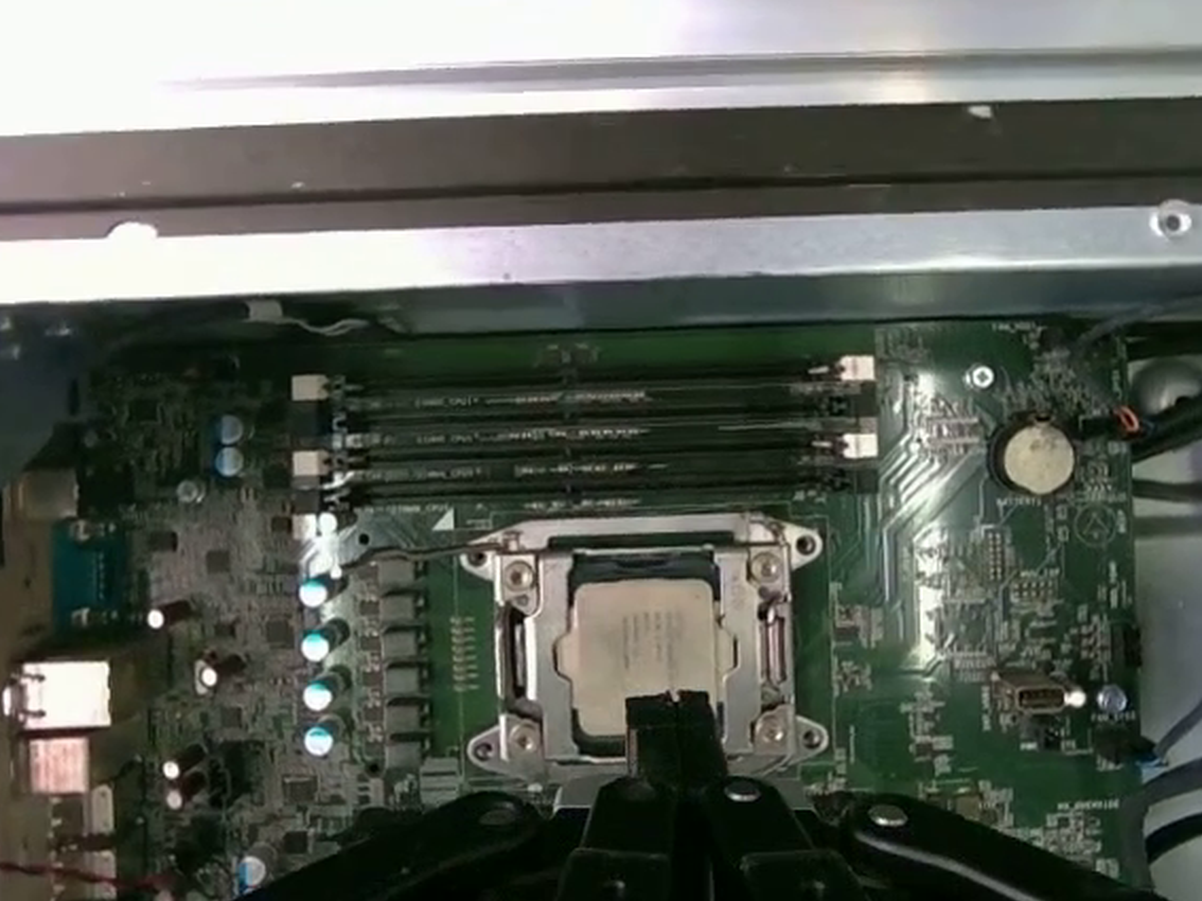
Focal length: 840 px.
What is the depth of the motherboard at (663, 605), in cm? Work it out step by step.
Physical size ≈ 30.5 cm
Edges: (55, 625), (1133, 591)
Size in pixels = √((1133 - 55)² + (625 - 591)²) = 1079 px
Distance = focal length × physical size / size in pixels = 840 × 30.5 / 1079 = 23.7 cm
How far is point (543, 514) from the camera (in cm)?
24.1
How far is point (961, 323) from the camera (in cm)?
24.2
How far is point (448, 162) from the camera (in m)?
0.09
